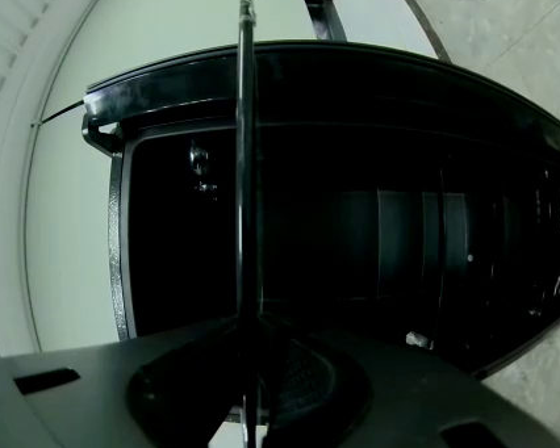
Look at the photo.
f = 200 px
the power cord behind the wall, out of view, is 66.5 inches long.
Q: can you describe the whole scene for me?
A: a wide, curved view looks into a big black boxy space that's mostly in shadow, with a few faint panels and shiny spots inside. there's a pale, greenish-white surface along the left and a grey floor-like surface showing at the right corners. dark grey gripper parts stick in along the bottom.
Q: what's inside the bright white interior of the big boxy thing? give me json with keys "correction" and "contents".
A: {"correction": "the interior is black, not bright white", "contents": "faint panels and a few small shiny spots, too dark to identify"}
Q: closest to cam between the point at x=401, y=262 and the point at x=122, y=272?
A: The point at x=122, y=272.
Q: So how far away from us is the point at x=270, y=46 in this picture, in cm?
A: 12.6 centimetres.
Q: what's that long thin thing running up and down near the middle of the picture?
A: it's a thin, shiny rod or edge, though i can't tell exactly what it's part of.
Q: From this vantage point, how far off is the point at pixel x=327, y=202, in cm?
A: 48.6 centimetres.
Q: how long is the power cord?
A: the power cord is 66.5 inches long.
